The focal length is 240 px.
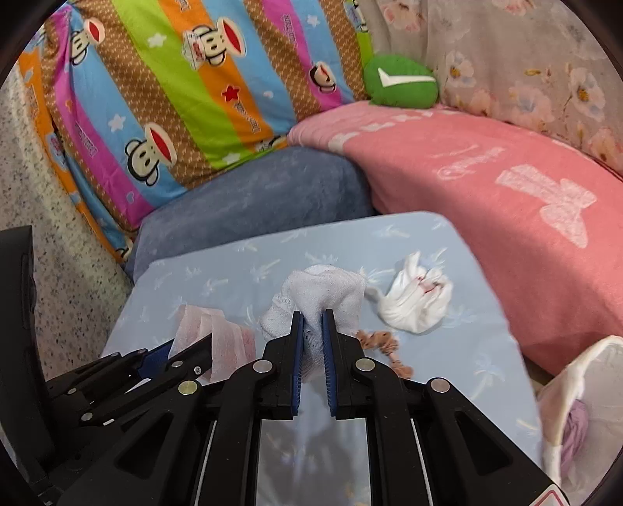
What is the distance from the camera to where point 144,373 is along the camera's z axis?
113 millimetres

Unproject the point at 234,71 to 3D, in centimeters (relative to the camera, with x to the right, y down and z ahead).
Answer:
(-27.3, -66.1, 61.0)

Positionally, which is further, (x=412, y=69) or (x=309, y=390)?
(x=412, y=69)

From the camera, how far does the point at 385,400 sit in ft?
0.20

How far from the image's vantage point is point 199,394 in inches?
2.50

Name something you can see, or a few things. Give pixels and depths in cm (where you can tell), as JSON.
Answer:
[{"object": "brown fluffy scrap", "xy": [386, 346], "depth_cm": 23.1}, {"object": "pink strip", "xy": [222, 343]}, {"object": "rolled pale grey sock", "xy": [319, 292], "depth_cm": 13.7}]

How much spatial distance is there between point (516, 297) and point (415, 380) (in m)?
0.27

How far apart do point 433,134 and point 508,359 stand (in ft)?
2.02

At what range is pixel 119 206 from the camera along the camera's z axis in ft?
2.14

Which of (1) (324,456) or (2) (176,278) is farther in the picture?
(2) (176,278)

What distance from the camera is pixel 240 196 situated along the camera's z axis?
653 mm

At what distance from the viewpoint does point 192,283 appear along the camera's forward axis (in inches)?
15.78

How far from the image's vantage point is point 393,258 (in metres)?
0.33

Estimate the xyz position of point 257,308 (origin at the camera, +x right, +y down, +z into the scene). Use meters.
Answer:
(-0.076, 0.064, 0.320)

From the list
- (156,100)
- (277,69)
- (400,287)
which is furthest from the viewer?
(277,69)

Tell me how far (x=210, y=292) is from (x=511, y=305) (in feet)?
1.70

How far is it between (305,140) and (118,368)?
888mm

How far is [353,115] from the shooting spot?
82.7cm
